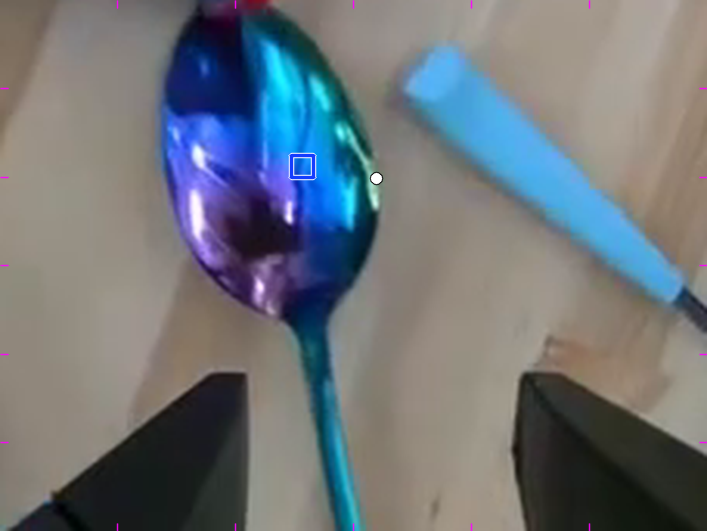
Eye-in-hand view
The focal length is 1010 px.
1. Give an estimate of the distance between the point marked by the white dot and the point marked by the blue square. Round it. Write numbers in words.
three centimetres
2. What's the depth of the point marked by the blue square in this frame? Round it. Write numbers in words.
nineteen centimetres
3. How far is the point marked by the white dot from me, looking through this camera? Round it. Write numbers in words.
twenty-three centimetres
